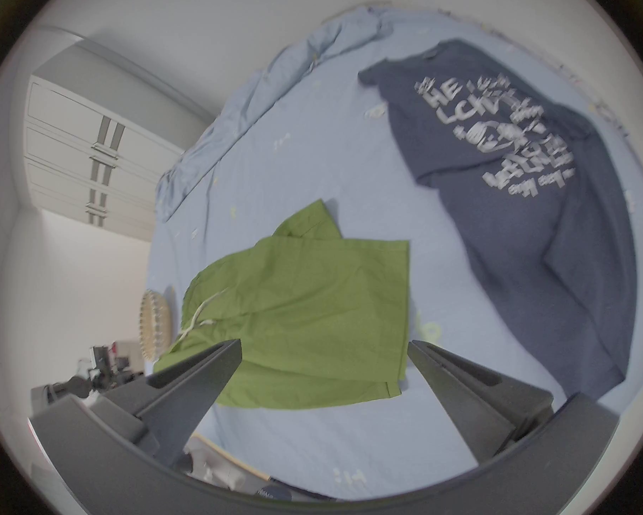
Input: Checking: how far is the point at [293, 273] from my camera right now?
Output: approx. 251 mm
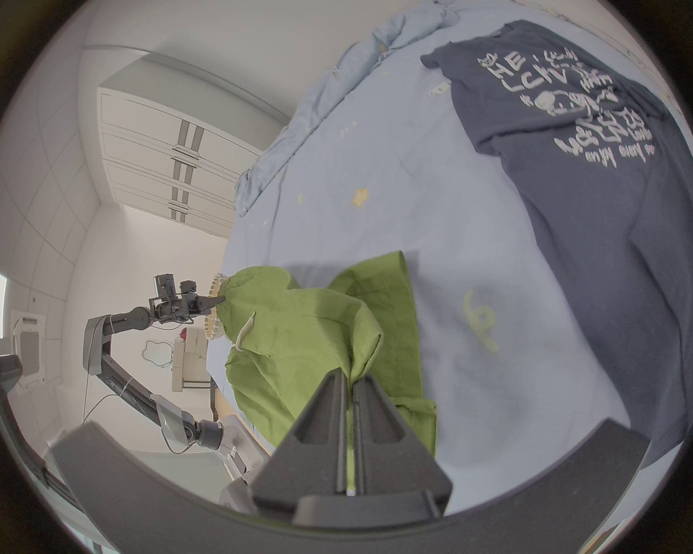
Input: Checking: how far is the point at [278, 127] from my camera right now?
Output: approx. 1254 mm
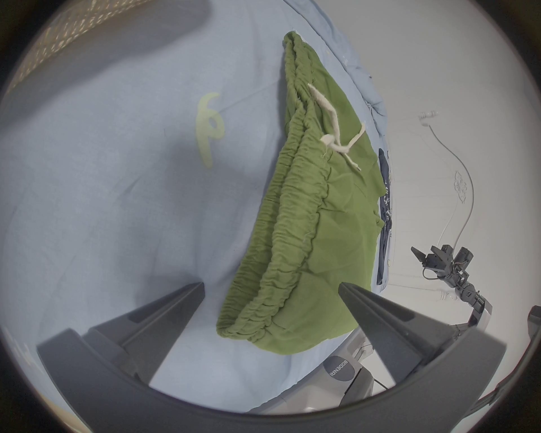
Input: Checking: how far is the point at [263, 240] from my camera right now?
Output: approx. 100 mm
